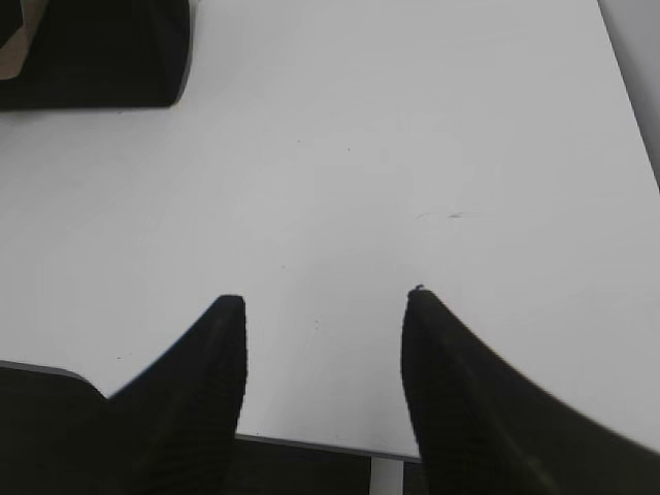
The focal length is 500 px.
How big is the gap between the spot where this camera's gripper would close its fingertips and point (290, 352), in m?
0.20

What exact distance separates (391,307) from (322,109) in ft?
0.60

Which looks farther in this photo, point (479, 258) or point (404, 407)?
point (479, 258)

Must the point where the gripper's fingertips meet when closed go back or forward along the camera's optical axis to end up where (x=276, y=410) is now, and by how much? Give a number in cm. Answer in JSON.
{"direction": "forward", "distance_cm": 16.8}

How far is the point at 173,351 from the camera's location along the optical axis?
0.09m

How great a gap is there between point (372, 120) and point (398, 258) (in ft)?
0.43

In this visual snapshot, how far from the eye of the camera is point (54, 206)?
0.35 metres

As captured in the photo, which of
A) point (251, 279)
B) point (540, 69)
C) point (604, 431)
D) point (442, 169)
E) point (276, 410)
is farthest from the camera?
point (540, 69)

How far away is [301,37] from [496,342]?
0.32 meters

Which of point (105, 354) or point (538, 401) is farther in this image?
point (105, 354)

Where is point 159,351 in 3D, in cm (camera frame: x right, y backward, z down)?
(-10.3, -30.4, 7.3)

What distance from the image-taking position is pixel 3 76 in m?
0.36

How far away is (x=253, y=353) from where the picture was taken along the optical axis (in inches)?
12.08

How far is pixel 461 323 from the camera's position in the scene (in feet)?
0.33

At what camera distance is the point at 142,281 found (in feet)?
1.08

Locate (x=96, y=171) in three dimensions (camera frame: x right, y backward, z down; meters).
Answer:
(-0.173, -0.374, -0.042)

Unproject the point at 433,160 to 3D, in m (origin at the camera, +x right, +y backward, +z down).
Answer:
(0.080, -0.402, -0.054)

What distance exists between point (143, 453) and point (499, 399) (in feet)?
0.16

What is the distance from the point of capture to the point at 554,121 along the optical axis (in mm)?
434

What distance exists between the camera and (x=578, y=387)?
309mm

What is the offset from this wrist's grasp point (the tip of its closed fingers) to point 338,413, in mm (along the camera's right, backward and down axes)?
(5, -170, 80)

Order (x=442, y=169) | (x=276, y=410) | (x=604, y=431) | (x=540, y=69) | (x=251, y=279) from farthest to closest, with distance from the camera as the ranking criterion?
1. (x=540, y=69)
2. (x=442, y=169)
3. (x=251, y=279)
4. (x=276, y=410)
5. (x=604, y=431)

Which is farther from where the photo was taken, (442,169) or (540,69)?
(540,69)

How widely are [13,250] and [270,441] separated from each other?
210 mm

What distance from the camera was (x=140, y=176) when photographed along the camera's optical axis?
0.37 meters

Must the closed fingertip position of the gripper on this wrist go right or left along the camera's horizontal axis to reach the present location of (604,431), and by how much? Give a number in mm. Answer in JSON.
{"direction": "right", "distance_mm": 37}

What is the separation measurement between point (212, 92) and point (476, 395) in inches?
15.60
